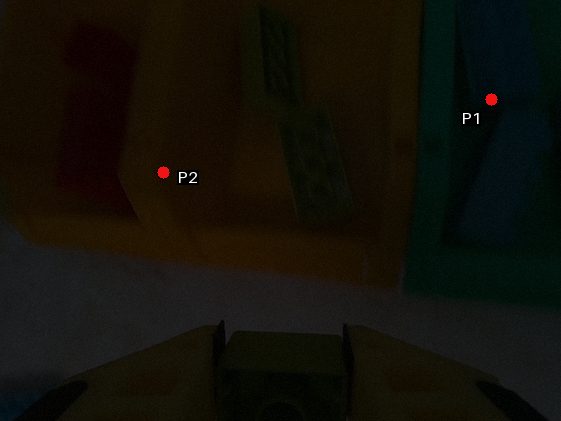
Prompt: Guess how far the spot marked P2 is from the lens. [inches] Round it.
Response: 6

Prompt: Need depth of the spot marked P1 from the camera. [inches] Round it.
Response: 7

